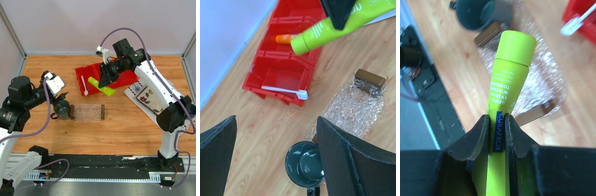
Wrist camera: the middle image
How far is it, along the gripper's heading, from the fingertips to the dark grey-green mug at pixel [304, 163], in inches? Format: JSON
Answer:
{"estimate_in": 2.9}
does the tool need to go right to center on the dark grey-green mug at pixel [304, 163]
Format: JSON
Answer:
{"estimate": true}
